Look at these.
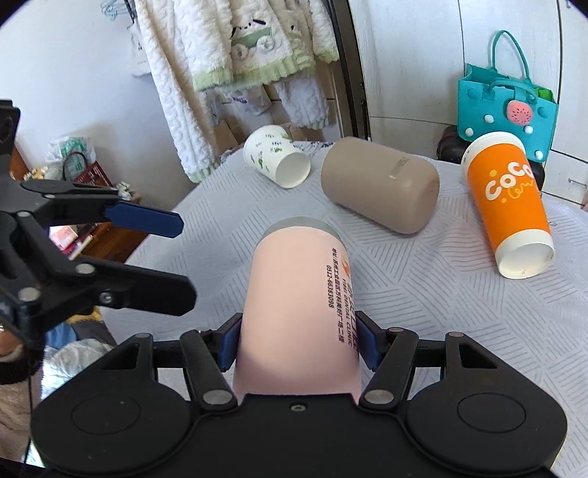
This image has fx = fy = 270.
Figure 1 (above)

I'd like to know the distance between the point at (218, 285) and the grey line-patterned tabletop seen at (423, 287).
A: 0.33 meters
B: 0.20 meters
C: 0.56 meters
B
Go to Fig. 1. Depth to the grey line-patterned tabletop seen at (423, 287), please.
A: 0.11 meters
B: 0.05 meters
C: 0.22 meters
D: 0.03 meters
C
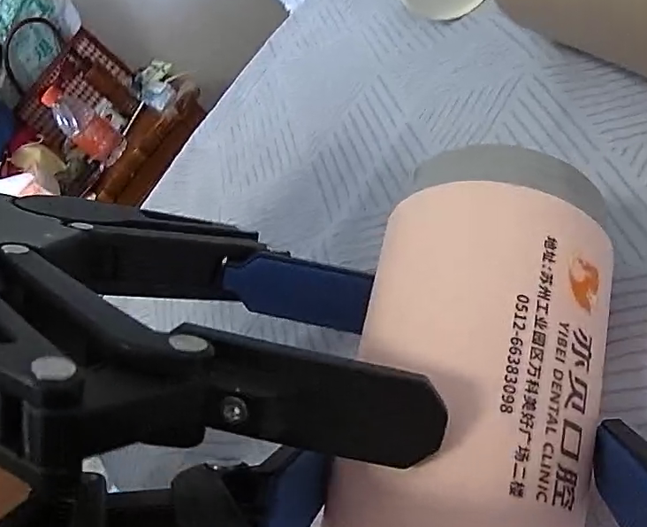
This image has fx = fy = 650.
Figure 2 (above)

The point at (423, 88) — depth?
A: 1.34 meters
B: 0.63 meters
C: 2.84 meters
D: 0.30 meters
D
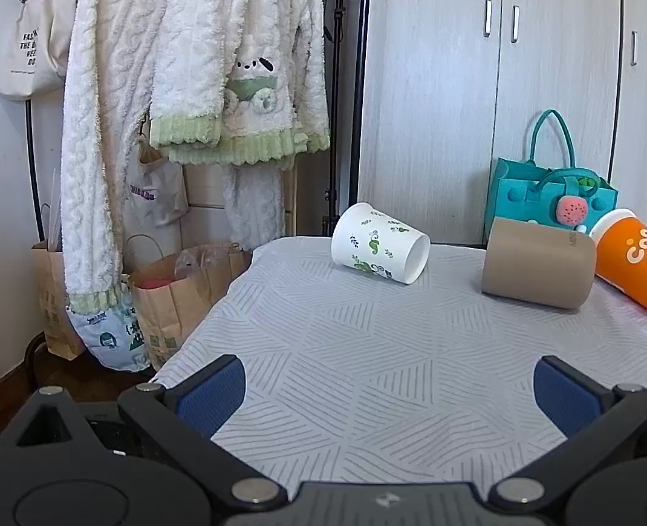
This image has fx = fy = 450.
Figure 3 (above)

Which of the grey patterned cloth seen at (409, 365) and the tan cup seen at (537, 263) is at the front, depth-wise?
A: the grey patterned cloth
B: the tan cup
A
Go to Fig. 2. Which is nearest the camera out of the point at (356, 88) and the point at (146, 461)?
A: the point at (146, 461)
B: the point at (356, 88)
A
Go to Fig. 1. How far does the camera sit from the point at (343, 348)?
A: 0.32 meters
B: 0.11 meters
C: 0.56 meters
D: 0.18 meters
B
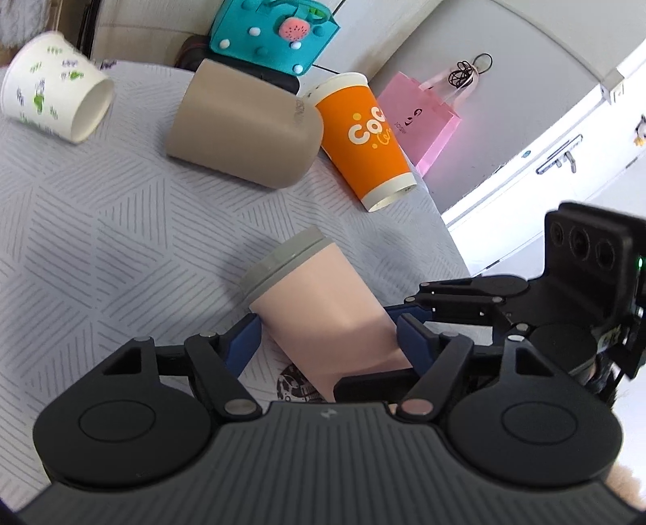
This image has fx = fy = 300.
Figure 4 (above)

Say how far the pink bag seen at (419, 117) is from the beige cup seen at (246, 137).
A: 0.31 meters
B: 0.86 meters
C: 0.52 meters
B
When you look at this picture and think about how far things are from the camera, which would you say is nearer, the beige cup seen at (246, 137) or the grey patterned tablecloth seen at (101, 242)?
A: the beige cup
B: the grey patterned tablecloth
B
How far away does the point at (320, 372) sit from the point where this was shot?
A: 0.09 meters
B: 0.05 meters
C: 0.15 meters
C
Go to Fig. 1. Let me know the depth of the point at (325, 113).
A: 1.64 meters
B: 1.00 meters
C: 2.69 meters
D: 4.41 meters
B
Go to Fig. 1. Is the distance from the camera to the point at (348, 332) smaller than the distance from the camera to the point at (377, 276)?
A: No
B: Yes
B
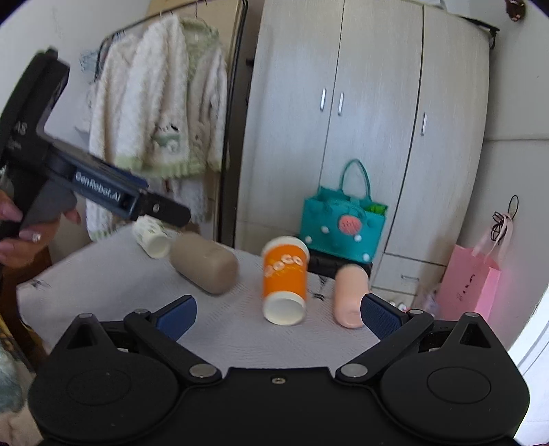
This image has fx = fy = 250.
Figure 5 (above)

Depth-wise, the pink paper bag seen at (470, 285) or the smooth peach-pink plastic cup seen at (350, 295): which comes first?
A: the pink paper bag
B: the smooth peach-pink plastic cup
B
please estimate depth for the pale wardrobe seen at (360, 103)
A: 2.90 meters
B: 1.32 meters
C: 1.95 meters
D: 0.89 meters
D
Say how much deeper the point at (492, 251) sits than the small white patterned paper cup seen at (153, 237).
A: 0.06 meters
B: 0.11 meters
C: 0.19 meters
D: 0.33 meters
C
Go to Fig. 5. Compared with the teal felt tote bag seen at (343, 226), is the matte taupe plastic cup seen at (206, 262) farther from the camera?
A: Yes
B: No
B
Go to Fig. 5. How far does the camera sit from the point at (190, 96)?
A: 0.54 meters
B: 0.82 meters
B
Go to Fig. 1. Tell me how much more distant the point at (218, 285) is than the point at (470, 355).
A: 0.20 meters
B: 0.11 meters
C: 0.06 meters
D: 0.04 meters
A
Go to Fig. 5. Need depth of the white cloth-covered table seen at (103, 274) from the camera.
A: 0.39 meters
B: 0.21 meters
A
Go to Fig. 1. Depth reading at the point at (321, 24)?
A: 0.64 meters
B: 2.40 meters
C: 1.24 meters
A
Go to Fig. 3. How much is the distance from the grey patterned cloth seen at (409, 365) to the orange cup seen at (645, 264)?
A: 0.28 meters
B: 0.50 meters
A
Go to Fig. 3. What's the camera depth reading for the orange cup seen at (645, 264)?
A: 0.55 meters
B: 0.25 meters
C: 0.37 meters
C
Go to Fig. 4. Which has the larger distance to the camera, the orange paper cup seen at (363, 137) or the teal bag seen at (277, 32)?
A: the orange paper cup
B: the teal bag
B
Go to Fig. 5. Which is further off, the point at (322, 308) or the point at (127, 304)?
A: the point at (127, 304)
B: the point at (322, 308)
B
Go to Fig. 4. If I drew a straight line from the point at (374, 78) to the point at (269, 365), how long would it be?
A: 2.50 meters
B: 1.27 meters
B
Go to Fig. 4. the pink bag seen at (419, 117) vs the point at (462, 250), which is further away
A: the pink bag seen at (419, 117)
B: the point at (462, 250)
B
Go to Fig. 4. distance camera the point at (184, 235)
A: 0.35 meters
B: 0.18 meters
B
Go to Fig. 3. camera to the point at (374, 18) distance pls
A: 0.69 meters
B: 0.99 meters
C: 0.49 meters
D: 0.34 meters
B
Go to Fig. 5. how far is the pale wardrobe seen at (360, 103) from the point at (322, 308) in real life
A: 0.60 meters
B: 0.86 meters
B
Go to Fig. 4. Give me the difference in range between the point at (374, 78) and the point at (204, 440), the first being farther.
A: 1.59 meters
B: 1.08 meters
B
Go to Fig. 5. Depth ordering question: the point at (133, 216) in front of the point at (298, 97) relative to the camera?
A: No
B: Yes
B
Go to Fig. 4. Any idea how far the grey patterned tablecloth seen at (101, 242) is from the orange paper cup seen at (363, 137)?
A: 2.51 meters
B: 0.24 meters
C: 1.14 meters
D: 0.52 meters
B
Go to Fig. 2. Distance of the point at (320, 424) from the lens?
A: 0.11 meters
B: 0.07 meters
A
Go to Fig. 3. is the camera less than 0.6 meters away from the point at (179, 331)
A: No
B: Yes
A
